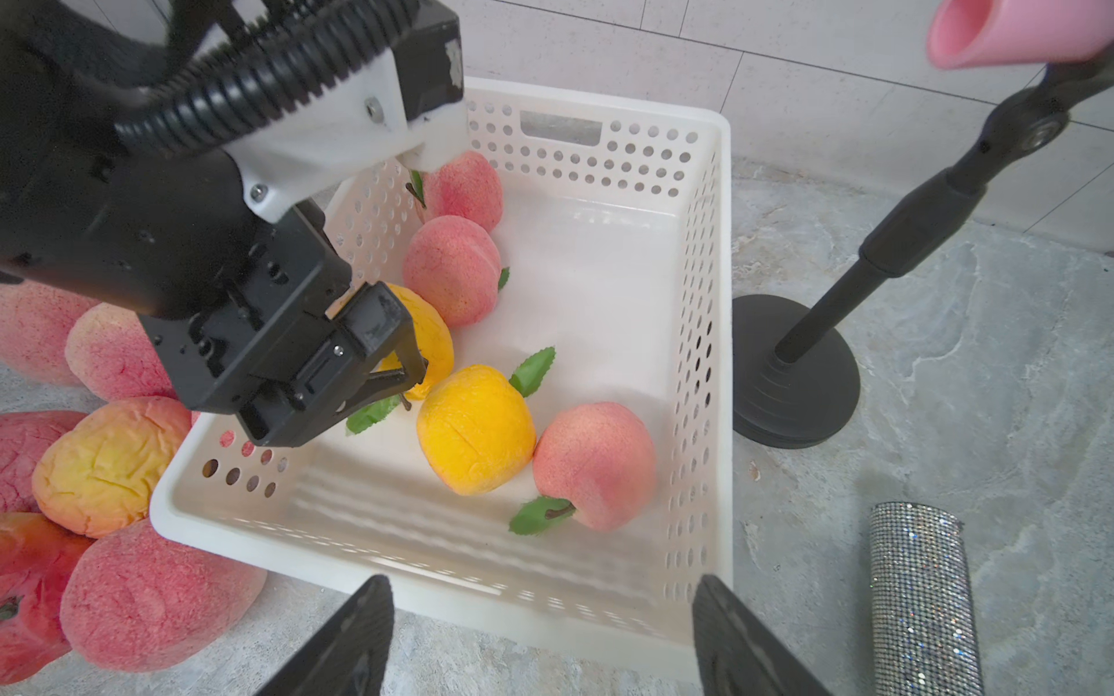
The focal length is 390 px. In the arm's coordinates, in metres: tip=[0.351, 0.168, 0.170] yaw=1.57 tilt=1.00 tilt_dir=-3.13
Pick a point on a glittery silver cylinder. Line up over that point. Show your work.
Glittery silver cylinder: at (919, 597)
Spot straight below the gripper: (544, 601)
Offset right in the image ≈ 0.194 m
Offset up in the image ≈ 0.005 m
Image right, in the arm's axes = (cos(yaw), sin(yaw)) = (cos(1.57), sin(1.57)) = (0.001, 1.000)
Image up, in the arm's axes = (-sin(yaw), cos(yaw)) = (-1.000, 0.001)
Move = offset right × image right + offset up × image up = 0.194 × (0.001, 1.000) + 0.005 × (-1.000, 0.001) = (-0.005, 0.194) m
Goal = tip + move = (0.351, 0.168) + (-0.005, 0.194) = (0.346, 0.362) m
Length of the move = √((-0.005)² + 0.194²) = 0.194 m
Lined up before the move (within 0.02 m)? 0.194 ≥ 0.02, so no
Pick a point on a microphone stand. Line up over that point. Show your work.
Microphone stand: at (796, 379)
Spot straight below the gripper: (544, 601)
Offset right in the image ≈ 0.175 m
Offset up in the image ≈ 0.129 m
Image right, in the arm's axes = (cos(yaw), sin(yaw)) = (cos(1.57), sin(1.57)) = (0.001, 1.000)
Image up, in the arm's axes = (-sin(yaw), cos(yaw)) = (-1.000, 0.001)
Move = offset right × image right + offset up × image up = 0.175 × (0.001, 1.000) + 0.129 × (-1.000, 0.001) = (-0.129, 0.175) m
Goal = tip + move = (0.351, 0.168) + (-0.129, 0.175) = (0.222, 0.343) m
Length of the move = √((-0.129)² + 0.175²) = 0.217 m
Lined up before the move (within 0.02 m)? 0.217 ≥ 0.02, so no
